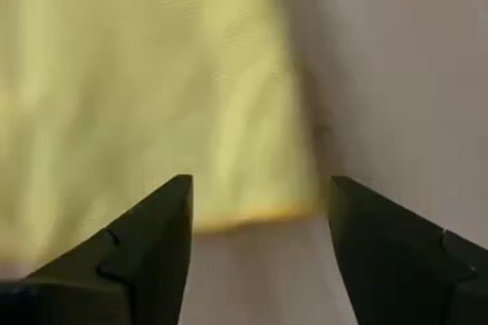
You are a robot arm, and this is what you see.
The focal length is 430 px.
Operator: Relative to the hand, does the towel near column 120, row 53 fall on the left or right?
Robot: Left
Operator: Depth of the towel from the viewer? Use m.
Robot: 0.188 metres
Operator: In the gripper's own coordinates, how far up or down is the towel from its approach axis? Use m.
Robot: 0.020 metres up
